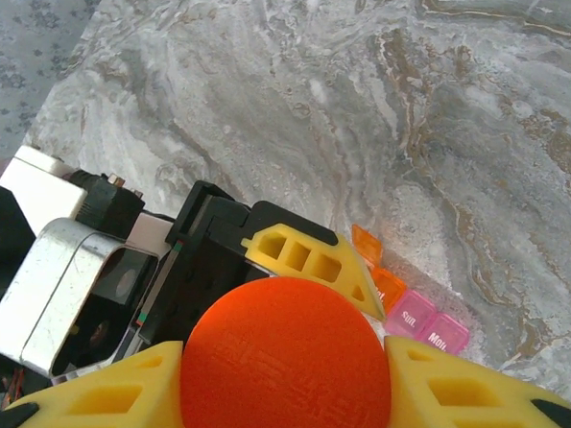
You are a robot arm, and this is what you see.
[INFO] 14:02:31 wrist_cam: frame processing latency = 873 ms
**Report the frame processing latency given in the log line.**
873 ms

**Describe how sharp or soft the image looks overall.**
Slightly soft and grainy

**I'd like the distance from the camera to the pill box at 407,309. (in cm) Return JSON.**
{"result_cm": 29.9}

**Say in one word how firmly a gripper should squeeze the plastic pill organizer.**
Gently

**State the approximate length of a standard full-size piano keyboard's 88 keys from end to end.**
The 88 keys span about 1.2 metres, or roughly 4 feet.

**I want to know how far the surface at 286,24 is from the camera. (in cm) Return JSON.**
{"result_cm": 43.0}

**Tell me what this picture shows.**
A yellow-fingered gripper holds a round orange-red object above a marbled grey surface, with a pink and orange pill organizer beside it and some black and silver equipment on the left.

